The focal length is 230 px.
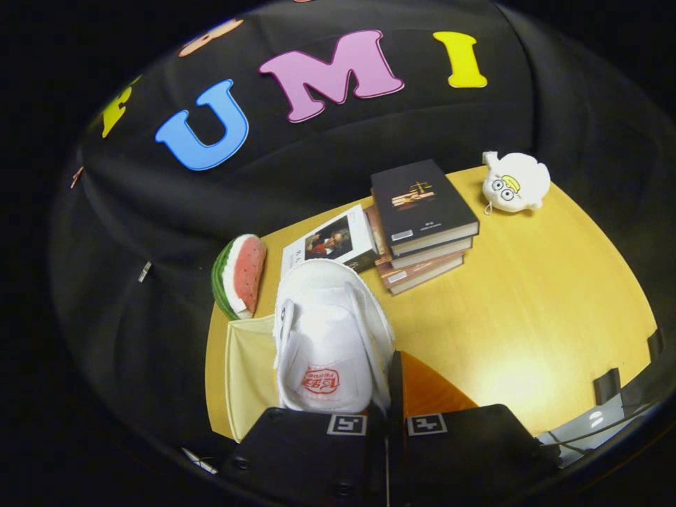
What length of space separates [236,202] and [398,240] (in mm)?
633

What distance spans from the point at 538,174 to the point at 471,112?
1.281 feet

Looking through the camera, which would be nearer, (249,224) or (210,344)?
(210,344)

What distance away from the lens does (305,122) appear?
57.5 centimetres

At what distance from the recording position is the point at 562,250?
1.029ft

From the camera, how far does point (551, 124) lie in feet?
1.52

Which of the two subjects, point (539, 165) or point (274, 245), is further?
point (274, 245)

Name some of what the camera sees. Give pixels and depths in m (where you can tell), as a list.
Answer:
- white shoe [328, 344]
- storage box [248, 372]: 0.328 m

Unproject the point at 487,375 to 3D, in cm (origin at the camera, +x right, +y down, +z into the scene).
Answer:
(23.1, 23.2, 26.6)

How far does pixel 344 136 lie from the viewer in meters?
0.62

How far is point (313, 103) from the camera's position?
1.719ft

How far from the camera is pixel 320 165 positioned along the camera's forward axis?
0.70 metres

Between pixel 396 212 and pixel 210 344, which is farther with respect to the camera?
pixel 210 344

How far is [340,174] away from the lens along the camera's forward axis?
73.1 centimetres

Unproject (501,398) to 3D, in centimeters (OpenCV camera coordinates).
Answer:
(24.3, 27.1, 22.6)

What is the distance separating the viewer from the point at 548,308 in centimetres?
27.1

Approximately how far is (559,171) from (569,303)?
0.80 metres

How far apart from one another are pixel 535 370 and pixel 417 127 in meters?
0.80
